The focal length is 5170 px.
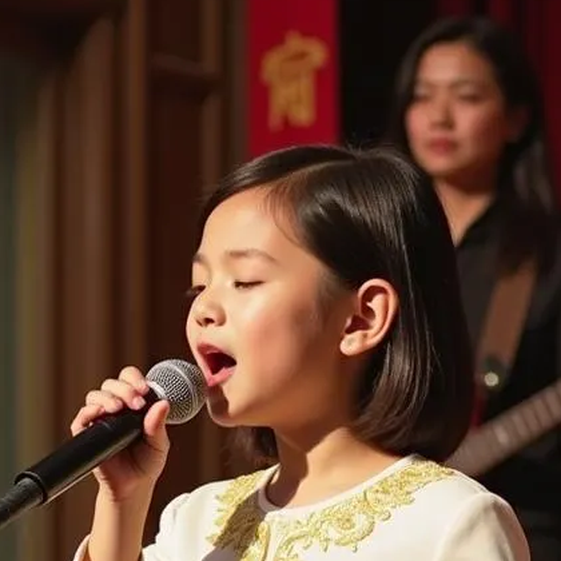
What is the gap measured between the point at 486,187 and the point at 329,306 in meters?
2.44

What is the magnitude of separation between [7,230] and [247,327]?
5.80m

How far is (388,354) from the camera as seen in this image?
3565 millimetres

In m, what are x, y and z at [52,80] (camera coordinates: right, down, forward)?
(-0.41, -0.36, 9.33)

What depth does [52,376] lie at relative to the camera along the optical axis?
29.6 ft

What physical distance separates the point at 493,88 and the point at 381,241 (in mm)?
2341

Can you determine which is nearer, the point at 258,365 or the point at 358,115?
the point at 258,365

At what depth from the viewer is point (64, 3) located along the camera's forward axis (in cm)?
907

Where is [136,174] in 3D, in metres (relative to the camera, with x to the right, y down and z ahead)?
(-0.25, -0.19, 9.20)

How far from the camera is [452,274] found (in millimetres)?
3648

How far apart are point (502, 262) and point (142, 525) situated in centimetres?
228

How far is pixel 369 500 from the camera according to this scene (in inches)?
135

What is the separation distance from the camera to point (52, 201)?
9.21 m

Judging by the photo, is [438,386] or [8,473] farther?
[8,473]

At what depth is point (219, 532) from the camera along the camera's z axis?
3614 millimetres

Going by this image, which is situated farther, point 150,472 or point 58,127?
point 58,127

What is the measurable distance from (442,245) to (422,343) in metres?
0.11

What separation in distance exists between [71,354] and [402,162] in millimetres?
5416

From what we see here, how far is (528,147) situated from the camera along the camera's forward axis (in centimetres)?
597

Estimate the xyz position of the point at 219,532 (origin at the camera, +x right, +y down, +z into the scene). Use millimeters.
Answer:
(-43, 176, 3614)

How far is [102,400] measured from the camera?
133 inches
